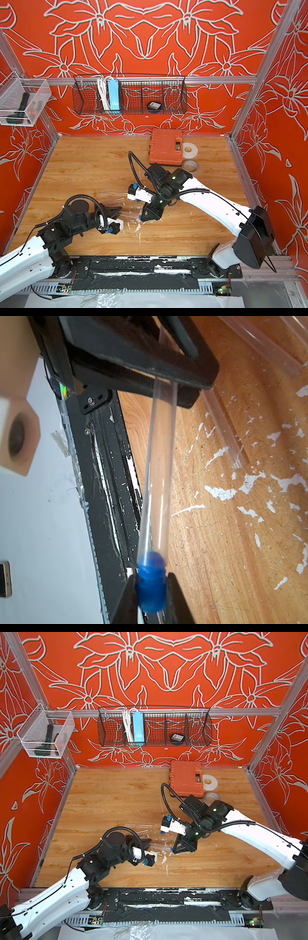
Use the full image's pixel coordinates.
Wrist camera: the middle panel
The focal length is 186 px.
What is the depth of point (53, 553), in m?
0.383
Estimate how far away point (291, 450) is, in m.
0.208
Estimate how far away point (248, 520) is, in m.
0.225
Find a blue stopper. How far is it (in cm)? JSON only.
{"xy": [150, 589], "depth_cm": 8.4}
